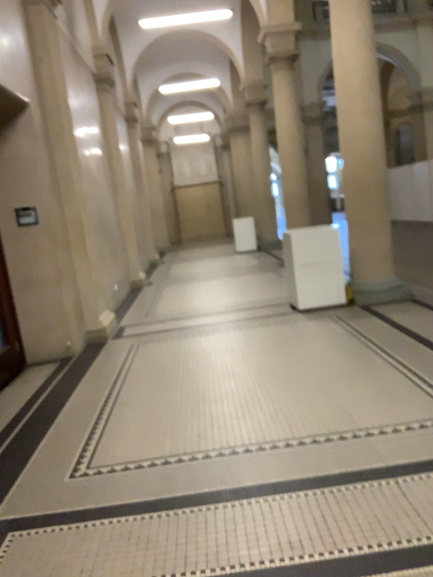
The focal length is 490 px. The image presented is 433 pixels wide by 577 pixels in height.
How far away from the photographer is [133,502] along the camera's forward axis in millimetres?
2482

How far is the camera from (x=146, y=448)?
304 centimetres

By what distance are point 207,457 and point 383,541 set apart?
3.66 feet

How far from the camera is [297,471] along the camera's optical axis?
255cm

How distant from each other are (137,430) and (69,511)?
0.88 m

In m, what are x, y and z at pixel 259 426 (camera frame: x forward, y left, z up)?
(3.13, -0.27, -0.89)

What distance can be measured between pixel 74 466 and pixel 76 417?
2.56 feet

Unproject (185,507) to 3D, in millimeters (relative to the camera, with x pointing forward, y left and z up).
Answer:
(2385, 158, -1075)

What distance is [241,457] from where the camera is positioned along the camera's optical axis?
278 cm

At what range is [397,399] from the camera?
10.6ft

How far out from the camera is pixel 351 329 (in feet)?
16.4

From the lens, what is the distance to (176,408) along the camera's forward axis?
3.62 m

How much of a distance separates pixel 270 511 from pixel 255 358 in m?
2.26

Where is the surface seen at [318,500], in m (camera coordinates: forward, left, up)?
(2.30, -0.47, -1.00)

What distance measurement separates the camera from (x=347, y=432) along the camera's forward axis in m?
2.88

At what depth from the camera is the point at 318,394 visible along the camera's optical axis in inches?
138
